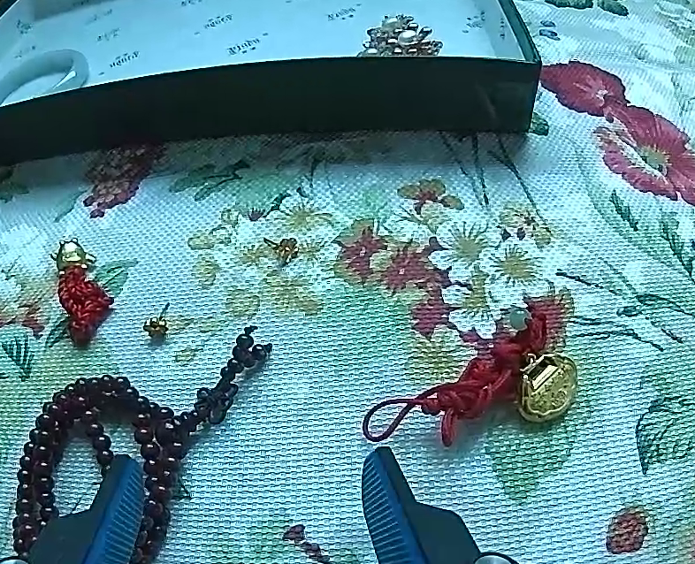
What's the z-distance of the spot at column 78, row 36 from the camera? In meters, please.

The camera is 0.311 m from the spot at column 78, row 36.

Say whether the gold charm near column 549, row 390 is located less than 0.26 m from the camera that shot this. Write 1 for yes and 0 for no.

1

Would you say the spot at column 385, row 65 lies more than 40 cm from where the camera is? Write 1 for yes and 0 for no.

0

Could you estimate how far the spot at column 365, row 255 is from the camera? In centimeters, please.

Somewhere near 18.0 cm.

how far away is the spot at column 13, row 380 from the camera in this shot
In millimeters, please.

I'd estimate 159 mm.

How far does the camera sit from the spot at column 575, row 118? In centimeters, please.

That's 21.8 cm.

